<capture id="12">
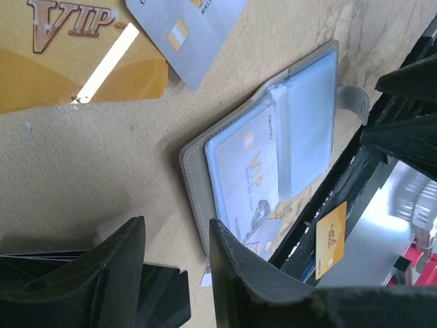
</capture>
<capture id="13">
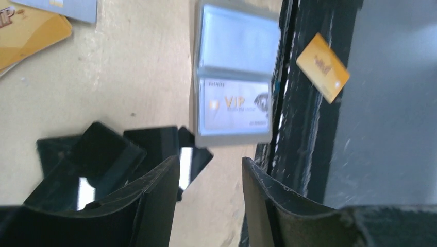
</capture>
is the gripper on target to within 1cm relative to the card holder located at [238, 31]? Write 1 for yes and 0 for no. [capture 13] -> 0
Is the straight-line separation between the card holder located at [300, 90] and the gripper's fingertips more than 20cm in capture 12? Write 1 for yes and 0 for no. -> 0
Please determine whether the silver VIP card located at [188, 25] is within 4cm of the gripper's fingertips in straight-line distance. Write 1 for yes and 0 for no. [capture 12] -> 0
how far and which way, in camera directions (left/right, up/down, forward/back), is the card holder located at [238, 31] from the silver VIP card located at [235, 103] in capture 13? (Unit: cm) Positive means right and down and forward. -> (0.2, -7.7, -2.2)
